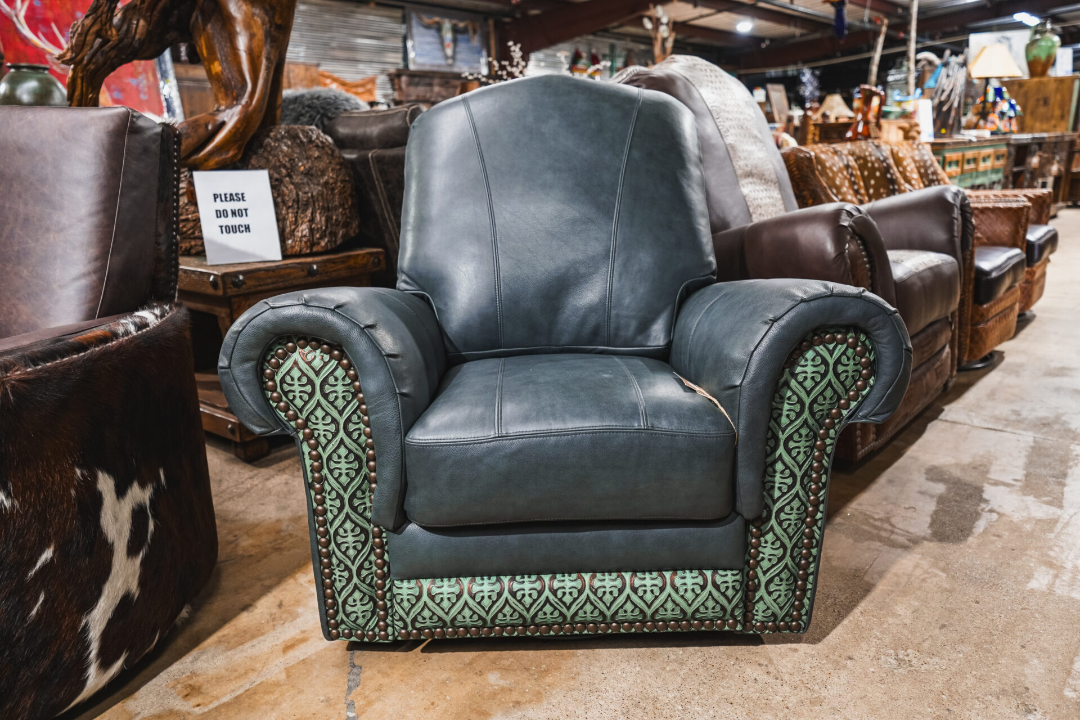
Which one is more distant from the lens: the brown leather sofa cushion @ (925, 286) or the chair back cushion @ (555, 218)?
The brown leather sofa cushion
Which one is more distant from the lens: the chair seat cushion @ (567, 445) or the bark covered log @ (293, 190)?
The bark covered log
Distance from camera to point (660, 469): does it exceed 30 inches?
Yes
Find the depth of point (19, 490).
125.9 centimetres
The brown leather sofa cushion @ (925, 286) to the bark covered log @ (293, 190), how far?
168.6 centimetres
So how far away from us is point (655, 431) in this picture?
137.1 centimetres
